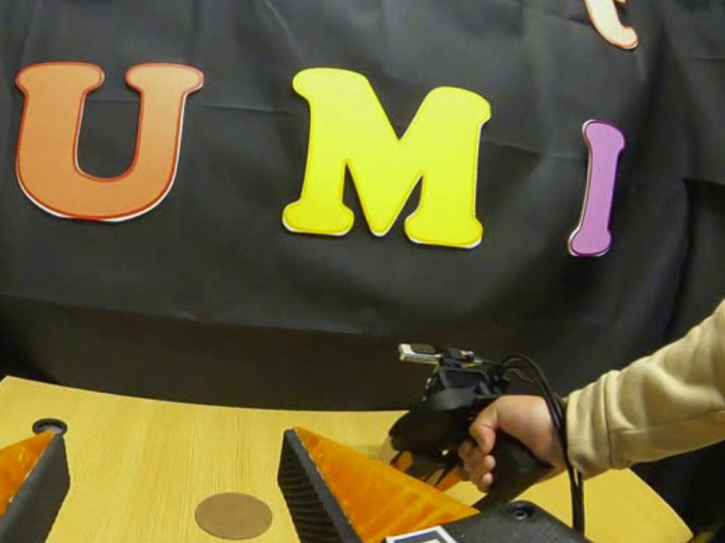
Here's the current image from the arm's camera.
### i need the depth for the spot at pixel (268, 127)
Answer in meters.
0.738

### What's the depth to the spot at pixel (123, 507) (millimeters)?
365

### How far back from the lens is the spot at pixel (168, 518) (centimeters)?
37.6

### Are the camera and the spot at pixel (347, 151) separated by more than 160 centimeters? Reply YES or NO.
NO

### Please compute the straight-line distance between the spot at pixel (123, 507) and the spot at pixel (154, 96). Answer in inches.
29.0

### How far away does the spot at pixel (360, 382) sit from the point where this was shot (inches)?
32.7

